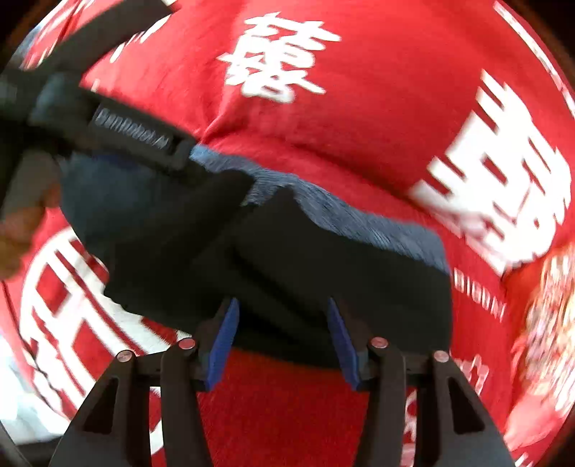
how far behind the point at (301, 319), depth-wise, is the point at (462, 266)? roughly 91 mm
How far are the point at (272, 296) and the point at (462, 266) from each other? roughly 270 mm
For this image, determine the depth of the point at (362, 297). roughly 162 mm
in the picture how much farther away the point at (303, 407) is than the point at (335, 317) roughly 21 mm
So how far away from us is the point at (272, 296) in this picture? roughly 145 mm
